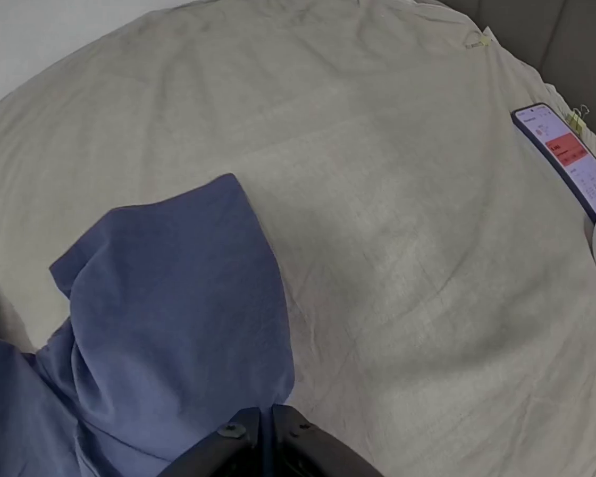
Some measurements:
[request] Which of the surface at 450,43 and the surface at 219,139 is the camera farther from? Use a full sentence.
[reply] Of the surface at 450,43 and the surface at 219,139, the more remote from the camera is the surface at 450,43.
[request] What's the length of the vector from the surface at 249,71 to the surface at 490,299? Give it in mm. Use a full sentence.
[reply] The 3D distance between the surface at 249,71 and the surface at 490,299 comes to 340 millimetres.
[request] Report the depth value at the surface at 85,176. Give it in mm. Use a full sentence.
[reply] The z-distance from the camera to the surface at 85,176 is 251 millimetres.
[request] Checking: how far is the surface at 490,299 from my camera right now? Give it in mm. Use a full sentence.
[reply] The picture puts the surface at 490,299 at a depth of 180 millimetres.
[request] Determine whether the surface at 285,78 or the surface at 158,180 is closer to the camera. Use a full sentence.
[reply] Looking at the surface at 285,78 and the surface at 158,180, the camera sits closer to the surface at 158,180.
